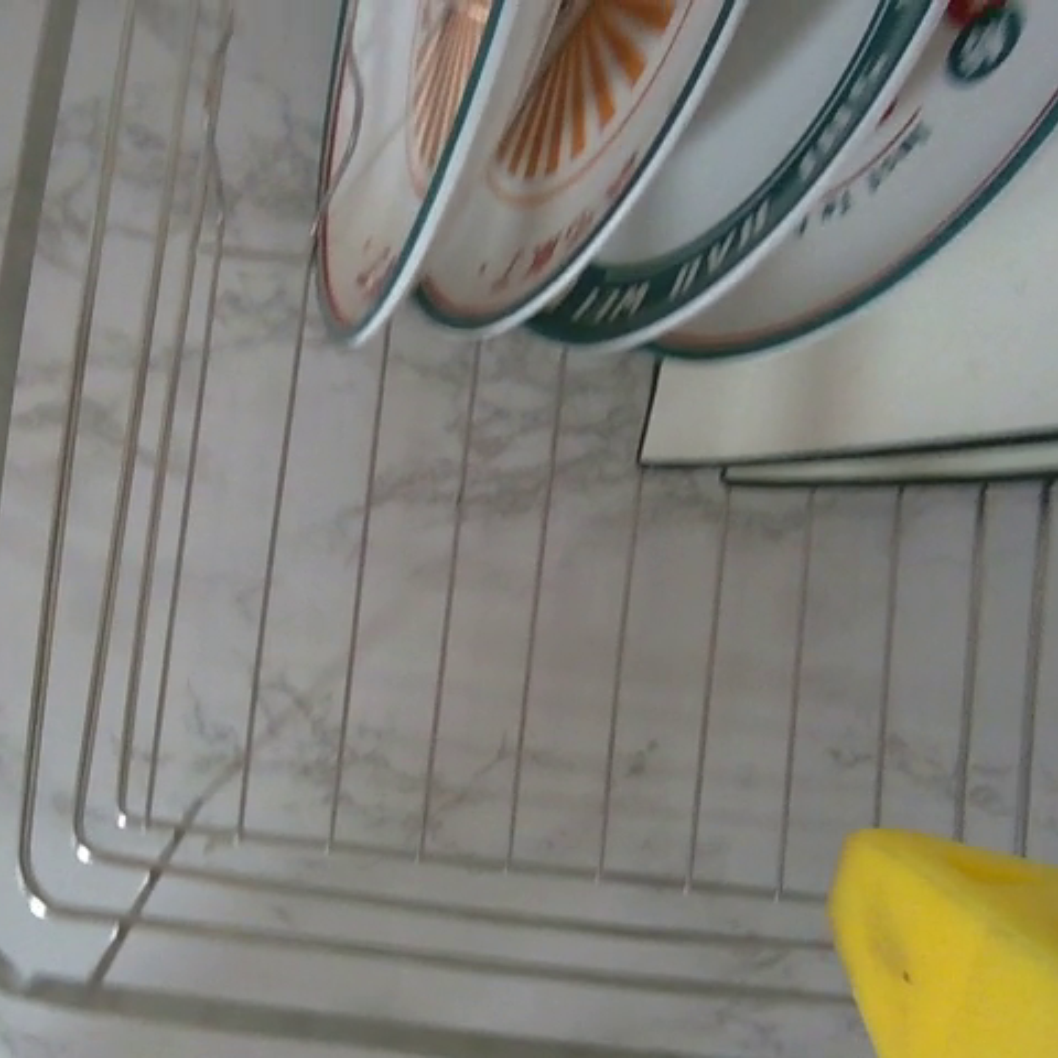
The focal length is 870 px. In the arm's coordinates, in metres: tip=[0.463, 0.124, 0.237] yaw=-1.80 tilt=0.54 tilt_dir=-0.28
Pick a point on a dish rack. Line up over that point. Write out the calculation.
Dish rack: pixel (360, 664)
Going straight down, the gripper lands at: (392, 705)
Gap right in the picture ≈ -0.012 m
Gap up in the picture ≈ 0.015 m
Picture right, in the arm's axes = (cos(yaw), sin(yaw)) = (cos(-1.80), sin(-1.80)) = (-0.227, -0.974)
Picture up, in the arm's axes = (-sin(yaw), cos(yaw)) = (0.974, -0.227)
Move = gap right · picture right + gap up · picture up = -0.012 · (-0.227, -0.974) + 0.015 · (0.974, -0.227) = (0.017, 0.008) m
Target = tip + move = (0.463, 0.124) + (0.017, 0.008) = (0.480, 0.132) m
Distance to move = √(0.017² + 0.008²) = 0.019 m
Lined up already (within 0.02 m)? 0.019 < 0.02, so yes
